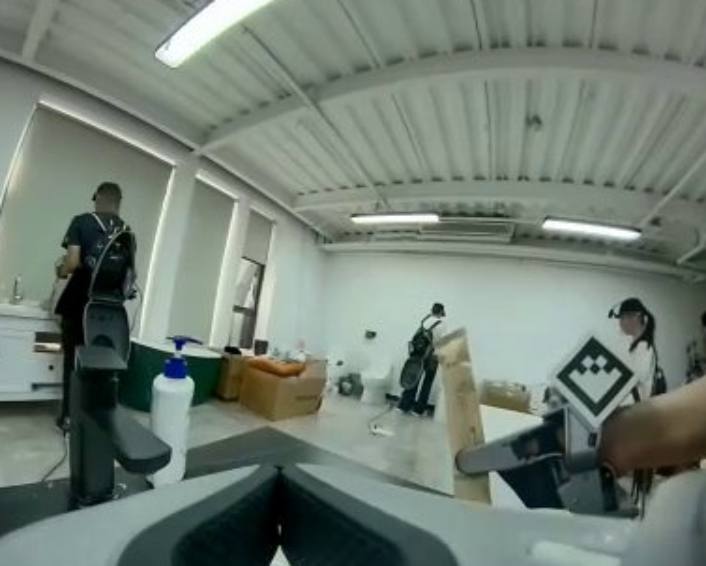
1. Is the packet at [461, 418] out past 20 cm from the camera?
Yes
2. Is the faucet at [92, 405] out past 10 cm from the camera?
Yes
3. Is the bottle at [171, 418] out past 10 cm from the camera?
Yes
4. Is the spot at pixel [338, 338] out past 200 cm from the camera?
Yes
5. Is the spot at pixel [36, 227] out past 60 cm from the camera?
Yes
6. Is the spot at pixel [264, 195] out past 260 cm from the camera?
Yes
